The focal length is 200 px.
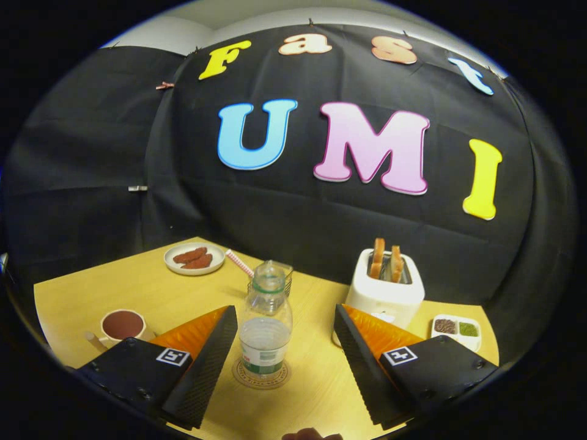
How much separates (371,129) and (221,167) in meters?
0.56

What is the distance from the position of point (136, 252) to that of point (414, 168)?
1.34 metres

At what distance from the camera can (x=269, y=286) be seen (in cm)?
17.1

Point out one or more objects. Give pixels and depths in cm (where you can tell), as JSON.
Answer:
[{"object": "red-and-white striped straw", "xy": [239, 263], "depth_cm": 36.2}, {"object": "round coaster", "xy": [269, 384]}, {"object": "small divided dish", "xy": [457, 329]}, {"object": "white toaster", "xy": [386, 292], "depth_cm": 24.8}, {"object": "yellow table", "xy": [93, 293]}, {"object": "clear plastic bottle", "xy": [265, 324]}]

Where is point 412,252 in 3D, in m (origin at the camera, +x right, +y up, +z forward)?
(0.355, -0.107, 0.515)

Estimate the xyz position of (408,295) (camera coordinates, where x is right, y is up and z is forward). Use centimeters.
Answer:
(16.7, -12.2, 23.4)

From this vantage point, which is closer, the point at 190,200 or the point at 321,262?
the point at 321,262

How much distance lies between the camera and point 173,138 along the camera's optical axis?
0.81m

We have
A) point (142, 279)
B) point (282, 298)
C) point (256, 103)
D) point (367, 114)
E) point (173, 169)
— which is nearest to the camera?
point (282, 298)

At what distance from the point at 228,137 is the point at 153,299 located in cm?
67.1

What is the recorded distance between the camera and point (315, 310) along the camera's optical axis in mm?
391

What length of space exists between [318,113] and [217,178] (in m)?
0.47

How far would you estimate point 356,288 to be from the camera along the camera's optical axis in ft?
0.87

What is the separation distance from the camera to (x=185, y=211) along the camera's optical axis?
865 millimetres

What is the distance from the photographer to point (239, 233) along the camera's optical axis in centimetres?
74.3

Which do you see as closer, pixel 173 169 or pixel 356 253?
pixel 356 253

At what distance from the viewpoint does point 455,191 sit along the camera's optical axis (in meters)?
0.44

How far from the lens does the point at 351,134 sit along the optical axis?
522mm
